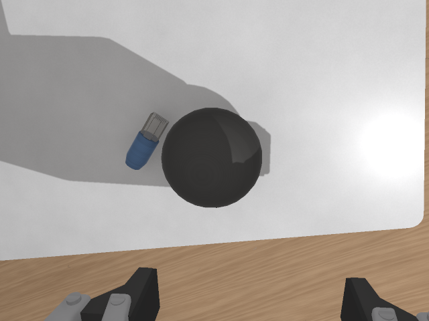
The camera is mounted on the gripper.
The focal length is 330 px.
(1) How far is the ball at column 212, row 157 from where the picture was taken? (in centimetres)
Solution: 16.0 cm
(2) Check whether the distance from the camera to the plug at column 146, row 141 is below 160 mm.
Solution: no
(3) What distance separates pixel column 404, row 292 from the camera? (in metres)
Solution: 0.227 m
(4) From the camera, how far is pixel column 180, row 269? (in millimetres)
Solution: 253 mm
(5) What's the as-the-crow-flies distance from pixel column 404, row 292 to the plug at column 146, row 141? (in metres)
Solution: 0.210 m
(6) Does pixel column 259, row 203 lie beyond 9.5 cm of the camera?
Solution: yes
